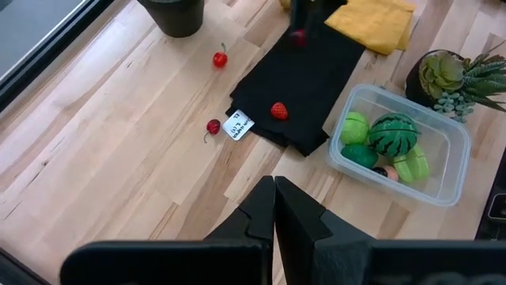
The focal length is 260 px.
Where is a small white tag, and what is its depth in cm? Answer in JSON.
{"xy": [236, 126], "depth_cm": 41.1}
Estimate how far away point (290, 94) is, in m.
0.426
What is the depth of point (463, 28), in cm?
50.1
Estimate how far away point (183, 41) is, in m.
0.450
